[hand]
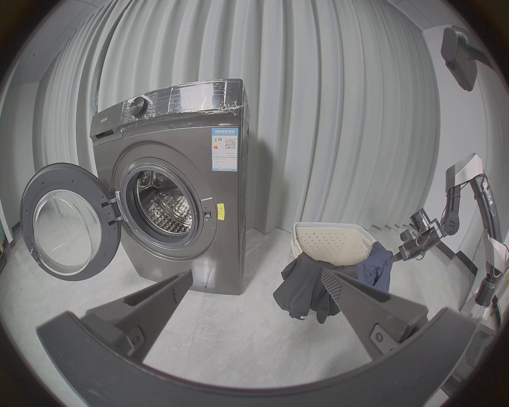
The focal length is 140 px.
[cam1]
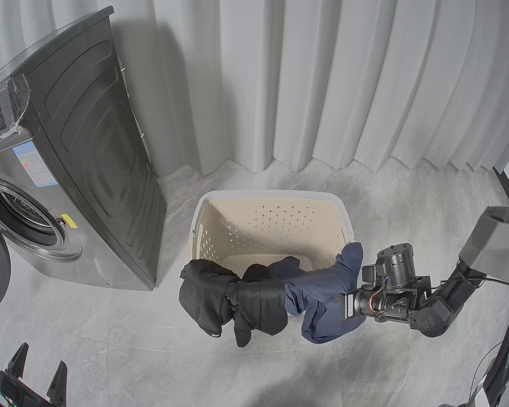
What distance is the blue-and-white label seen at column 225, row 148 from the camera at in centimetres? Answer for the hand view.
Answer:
33.6 cm
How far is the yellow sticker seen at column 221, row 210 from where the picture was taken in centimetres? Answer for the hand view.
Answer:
40.6 cm
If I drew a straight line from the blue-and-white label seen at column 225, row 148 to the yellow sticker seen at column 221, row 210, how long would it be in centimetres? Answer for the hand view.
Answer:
18.0 cm
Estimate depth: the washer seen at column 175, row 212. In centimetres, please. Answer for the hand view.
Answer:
71.0 cm
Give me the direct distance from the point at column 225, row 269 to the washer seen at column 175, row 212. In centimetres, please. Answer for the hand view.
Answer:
43.9 cm
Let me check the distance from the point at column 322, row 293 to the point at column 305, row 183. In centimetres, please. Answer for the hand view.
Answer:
72.1 cm
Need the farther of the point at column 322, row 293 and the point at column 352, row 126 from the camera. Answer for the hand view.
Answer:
the point at column 352, row 126
